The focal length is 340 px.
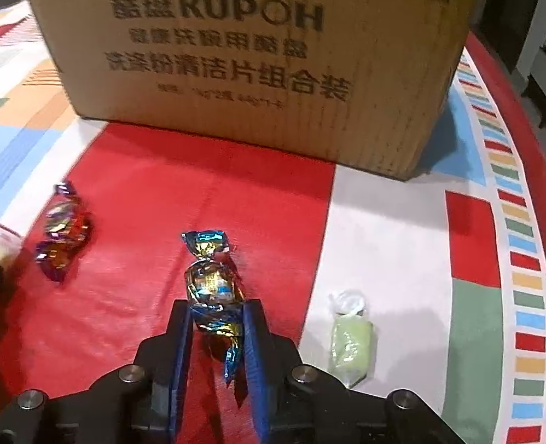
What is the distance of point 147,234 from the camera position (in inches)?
6.34

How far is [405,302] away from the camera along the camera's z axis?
148 mm

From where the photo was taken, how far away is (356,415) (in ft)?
0.227

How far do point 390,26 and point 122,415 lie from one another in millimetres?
155

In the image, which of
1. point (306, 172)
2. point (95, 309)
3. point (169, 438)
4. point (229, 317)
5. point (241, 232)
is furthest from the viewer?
point (306, 172)

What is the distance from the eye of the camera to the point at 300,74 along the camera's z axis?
0.481ft

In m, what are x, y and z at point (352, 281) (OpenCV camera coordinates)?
(0.038, 0.027, 0.153)

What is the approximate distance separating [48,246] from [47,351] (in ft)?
0.167

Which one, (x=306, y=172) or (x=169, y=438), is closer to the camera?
(x=169, y=438)

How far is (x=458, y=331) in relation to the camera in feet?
0.460

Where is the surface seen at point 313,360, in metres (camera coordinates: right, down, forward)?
(0.018, 0.057, 0.132)

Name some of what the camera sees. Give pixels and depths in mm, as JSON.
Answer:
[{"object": "cardboard box", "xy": [255, 44], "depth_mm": 138}, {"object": "green sweet", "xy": [348, 342], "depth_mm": 126}, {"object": "blue-wrapped candy", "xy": [214, 282], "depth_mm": 115}]

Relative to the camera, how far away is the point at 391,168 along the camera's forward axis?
0.182 m

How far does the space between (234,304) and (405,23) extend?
12.7 centimetres

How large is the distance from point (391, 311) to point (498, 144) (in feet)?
0.585

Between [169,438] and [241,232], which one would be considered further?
[241,232]

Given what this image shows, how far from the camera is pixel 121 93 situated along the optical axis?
183 mm

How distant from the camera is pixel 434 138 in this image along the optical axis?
0.216 m
